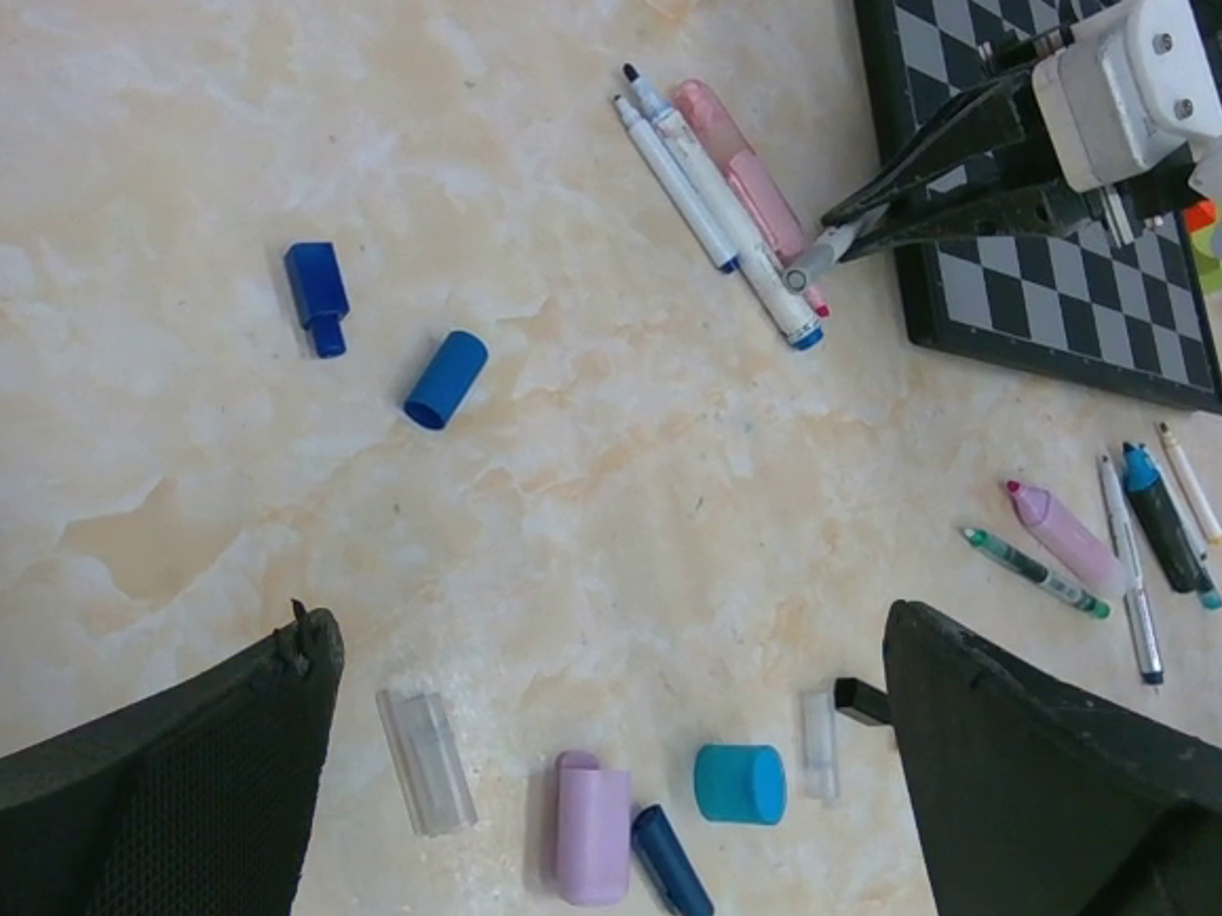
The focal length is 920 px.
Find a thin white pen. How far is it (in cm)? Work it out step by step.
Position in the image: (651, 146)
Opposite edges: (616, 95), (732, 269)
Span in the image = sqrt((732 - 616)**2 + (269 - 95)**2) = 209 px
True span ~ 8.5 cm
Depth = focal length * true span / span in the image = 920 * 8.5 / 209 = 37.4 cm
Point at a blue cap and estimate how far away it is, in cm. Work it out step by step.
Position in the image: (737, 771)
Opposite edges: (694, 782), (783, 785)
Span in the image = sqrt((783 - 694)**2 + (785 - 782)**2) = 89 px
True span ~ 3.2 cm
Depth = focal length * true span / span in the image = 920 * 3.2 / 89 = 33.1 cm
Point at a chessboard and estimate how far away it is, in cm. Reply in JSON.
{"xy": [1079, 311], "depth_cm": 51.7}
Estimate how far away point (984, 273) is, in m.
0.467
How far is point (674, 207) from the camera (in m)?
0.379
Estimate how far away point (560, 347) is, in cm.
33.1
